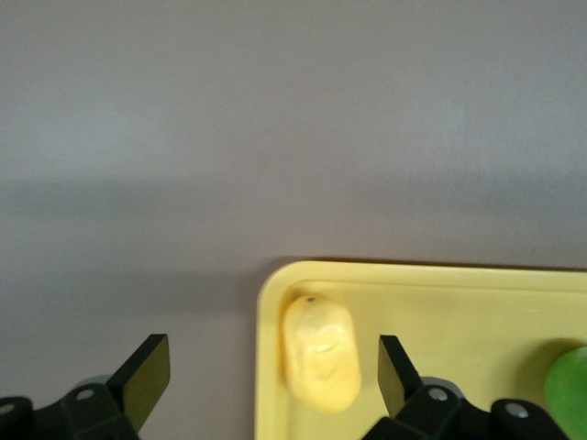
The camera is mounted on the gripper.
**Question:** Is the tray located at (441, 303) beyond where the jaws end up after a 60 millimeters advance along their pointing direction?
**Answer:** Yes

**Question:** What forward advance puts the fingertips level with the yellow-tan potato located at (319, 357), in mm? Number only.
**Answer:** 69

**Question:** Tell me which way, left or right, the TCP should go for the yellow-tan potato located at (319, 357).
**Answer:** right

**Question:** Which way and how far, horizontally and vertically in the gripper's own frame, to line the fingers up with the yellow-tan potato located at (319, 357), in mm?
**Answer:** right 26, then down 33

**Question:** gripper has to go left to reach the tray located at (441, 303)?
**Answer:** No

